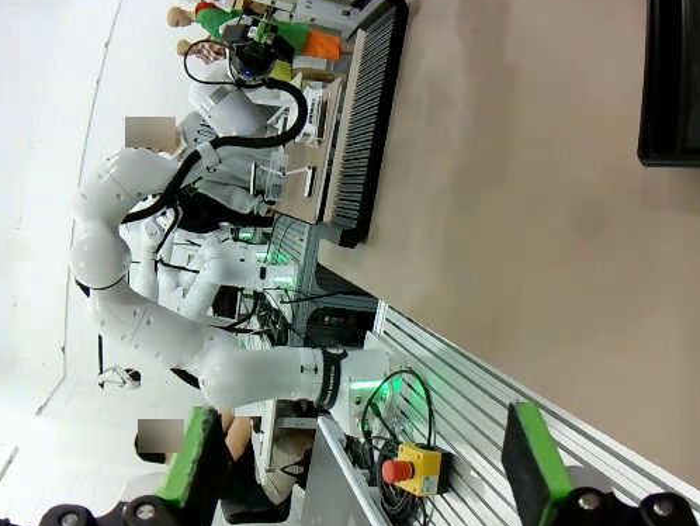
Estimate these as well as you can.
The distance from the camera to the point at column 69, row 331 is 4.927 m.
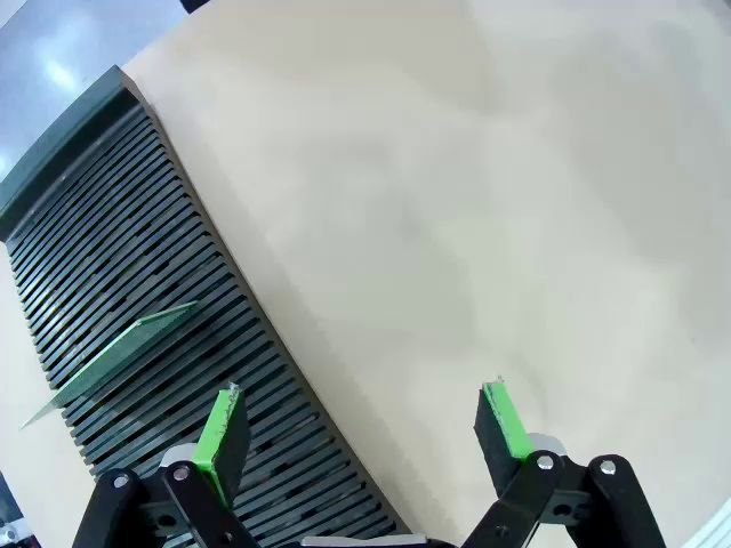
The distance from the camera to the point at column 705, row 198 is 0.233 m.
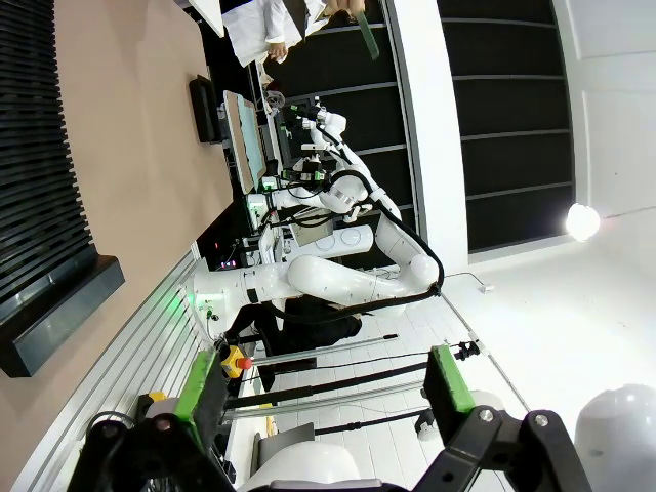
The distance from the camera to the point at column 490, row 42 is 4.527 m.
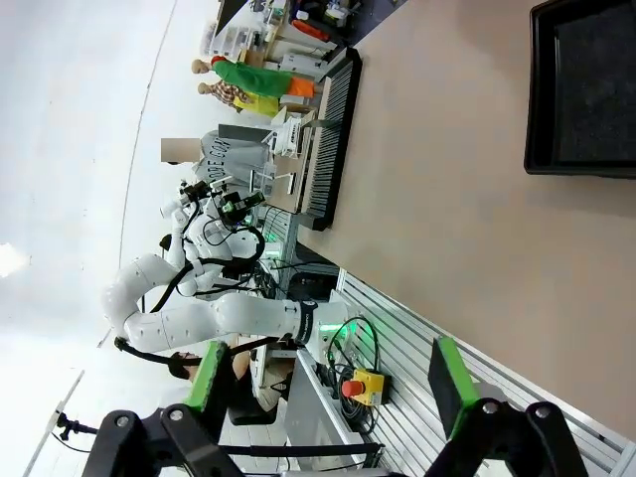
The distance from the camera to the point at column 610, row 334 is 0.208 m.
